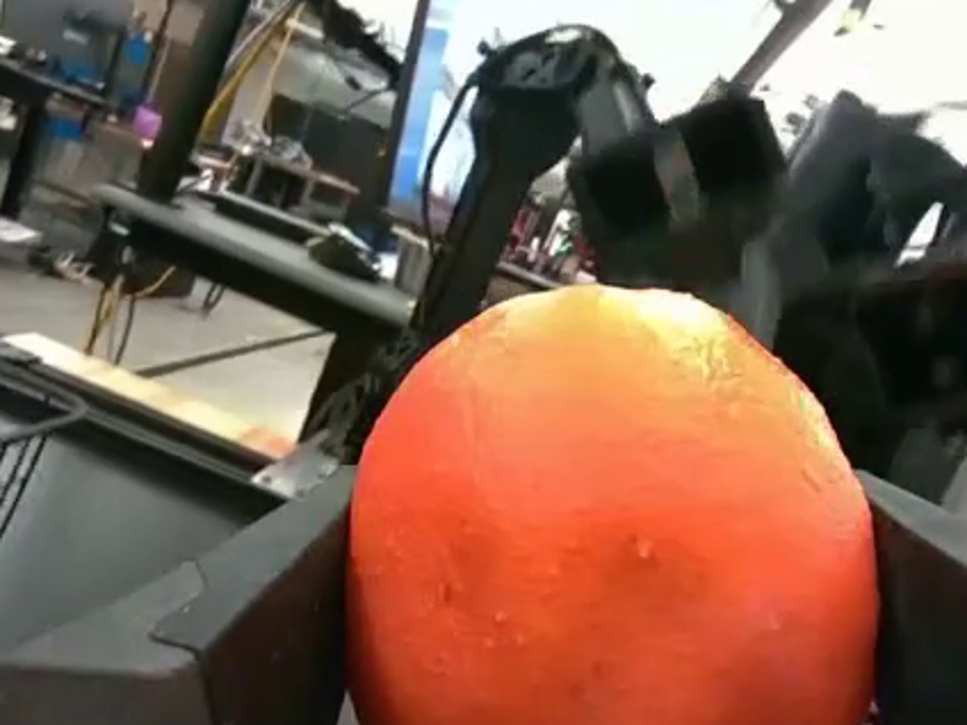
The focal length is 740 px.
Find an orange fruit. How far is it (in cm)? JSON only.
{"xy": [614, 561], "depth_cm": 7.5}
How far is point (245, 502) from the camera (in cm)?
60.3
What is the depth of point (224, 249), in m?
0.960
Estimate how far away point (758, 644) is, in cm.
7.4
